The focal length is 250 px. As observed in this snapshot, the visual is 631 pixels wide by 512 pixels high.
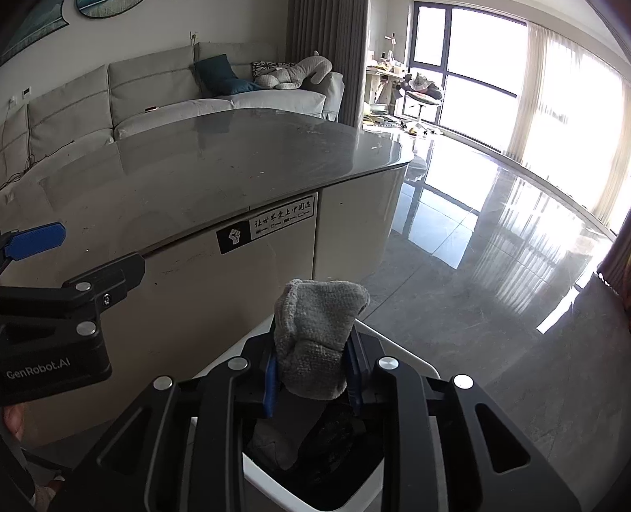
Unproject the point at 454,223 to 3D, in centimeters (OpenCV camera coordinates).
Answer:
(67.0, -15.7, 106.7)

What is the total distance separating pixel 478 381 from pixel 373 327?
33.2 centimetres

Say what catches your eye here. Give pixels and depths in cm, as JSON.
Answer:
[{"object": "glossy floor", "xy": [496, 283], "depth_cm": 76.1}, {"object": "grey cloth", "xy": [316, 335], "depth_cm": 9.5}]

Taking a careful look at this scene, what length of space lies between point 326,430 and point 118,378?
13.52 inches

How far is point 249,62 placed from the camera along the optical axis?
1.698 meters

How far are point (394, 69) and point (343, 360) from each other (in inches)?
147.38

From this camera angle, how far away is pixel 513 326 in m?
0.600

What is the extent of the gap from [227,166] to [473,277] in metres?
0.867

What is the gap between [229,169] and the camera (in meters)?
0.289

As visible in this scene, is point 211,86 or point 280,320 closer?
point 280,320

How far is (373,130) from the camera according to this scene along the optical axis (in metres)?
2.565

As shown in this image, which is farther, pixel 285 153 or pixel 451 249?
pixel 451 249

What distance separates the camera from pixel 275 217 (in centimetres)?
25.5

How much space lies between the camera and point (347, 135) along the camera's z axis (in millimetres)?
448

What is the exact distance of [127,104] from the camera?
1.170 meters

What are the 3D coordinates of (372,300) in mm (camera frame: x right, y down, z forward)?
(160, 126, 685)

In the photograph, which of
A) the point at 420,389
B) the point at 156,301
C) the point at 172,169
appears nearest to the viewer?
the point at 420,389

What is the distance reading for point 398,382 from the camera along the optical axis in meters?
0.065
